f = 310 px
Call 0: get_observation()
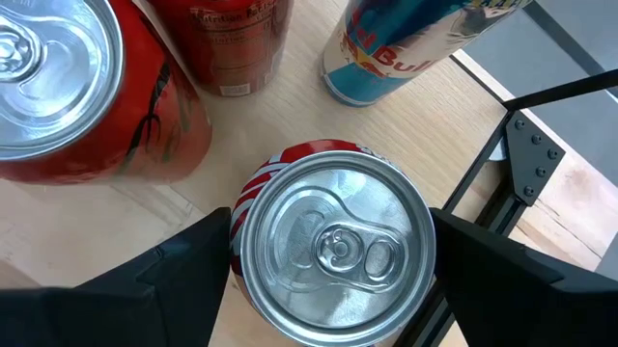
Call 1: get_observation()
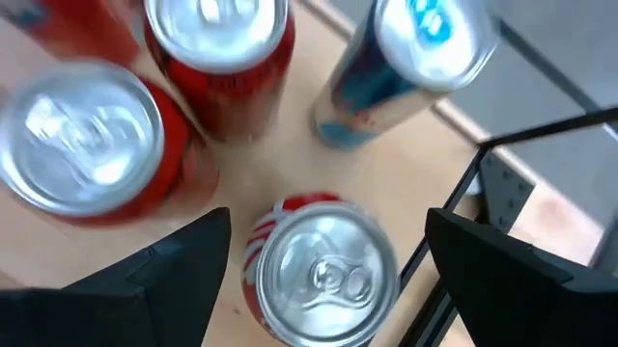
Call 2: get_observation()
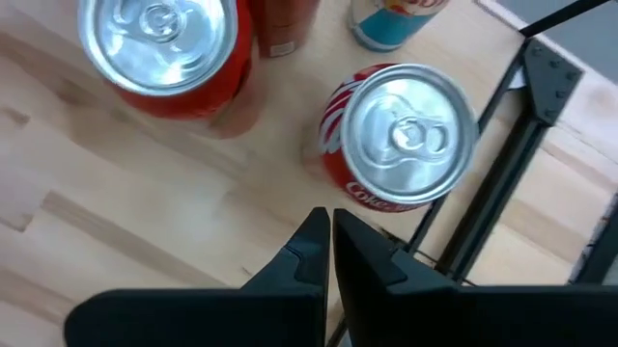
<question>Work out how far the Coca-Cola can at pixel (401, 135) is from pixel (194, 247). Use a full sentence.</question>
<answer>The actual distance between the Coca-Cola can at pixel (401, 135) and pixel (194, 247) is close to 8.8 inches.</answer>
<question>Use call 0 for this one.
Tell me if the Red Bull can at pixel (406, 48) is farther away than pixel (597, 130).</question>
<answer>No</answer>
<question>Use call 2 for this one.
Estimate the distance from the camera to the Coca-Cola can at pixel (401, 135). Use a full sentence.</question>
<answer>Looking through the camera, the Coca-Cola can at pixel (401, 135) is about 4.6 inches away.</answer>
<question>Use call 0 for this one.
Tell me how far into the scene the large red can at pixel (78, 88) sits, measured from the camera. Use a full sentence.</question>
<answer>The distance between the lens and the large red can at pixel (78, 88) is 3.1 inches.</answer>
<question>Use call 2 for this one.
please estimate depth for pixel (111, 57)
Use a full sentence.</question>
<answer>The estimated depth of pixel (111, 57) from the camera is 4.3 inches.</answer>
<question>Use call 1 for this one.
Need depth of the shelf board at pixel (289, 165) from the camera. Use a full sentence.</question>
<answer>The range from the camera to the shelf board at pixel (289, 165) is 9.5 inches.</answer>
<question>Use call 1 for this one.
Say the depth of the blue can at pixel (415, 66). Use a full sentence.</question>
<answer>From where the picture was taken, the blue can at pixel (415, 66) is about 4.8 inches away.</answer>
